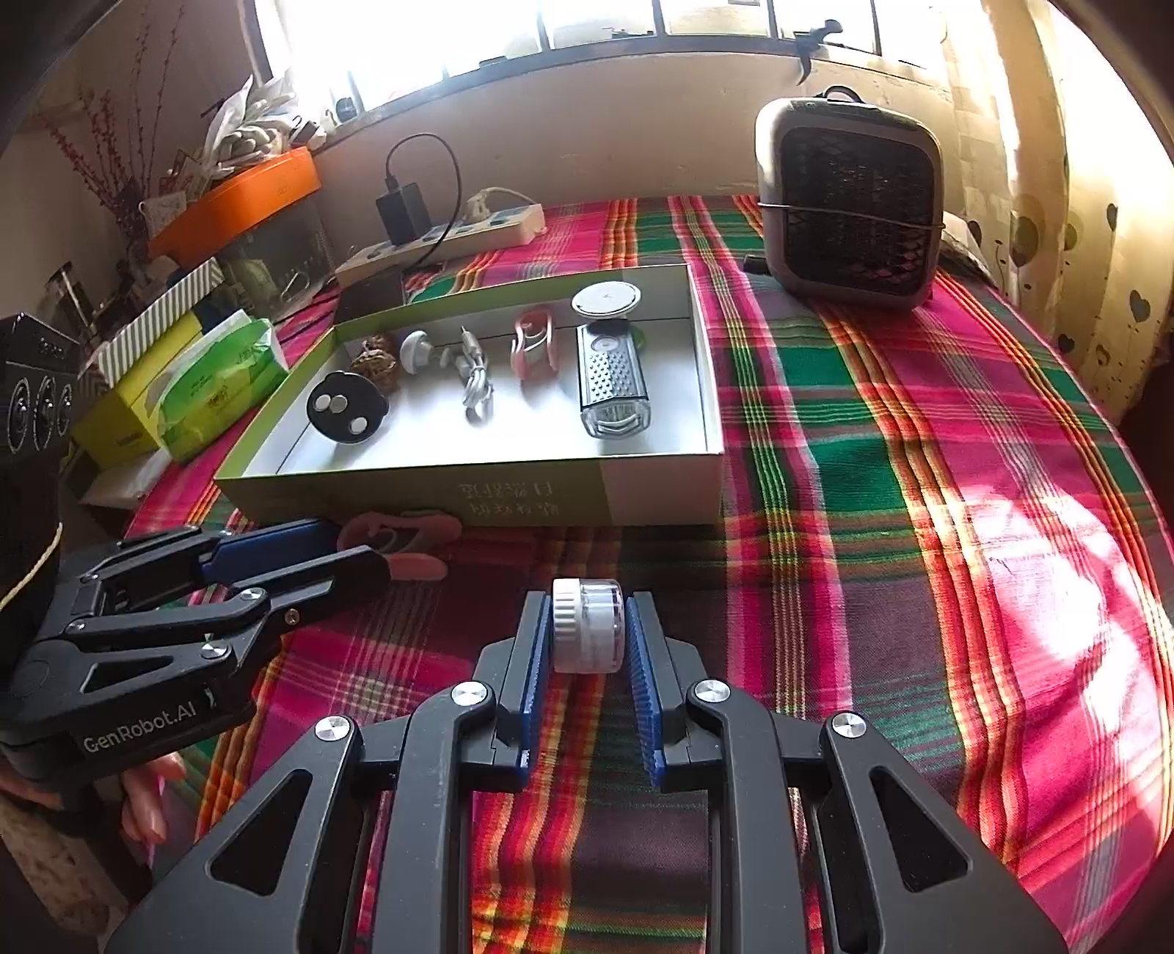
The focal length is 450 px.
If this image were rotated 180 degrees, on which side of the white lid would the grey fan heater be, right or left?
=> left
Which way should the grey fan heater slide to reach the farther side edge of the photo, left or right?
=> left
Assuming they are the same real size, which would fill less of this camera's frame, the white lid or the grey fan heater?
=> the grey fan heater
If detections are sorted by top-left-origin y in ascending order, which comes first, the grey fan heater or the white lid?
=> the grey fan heater
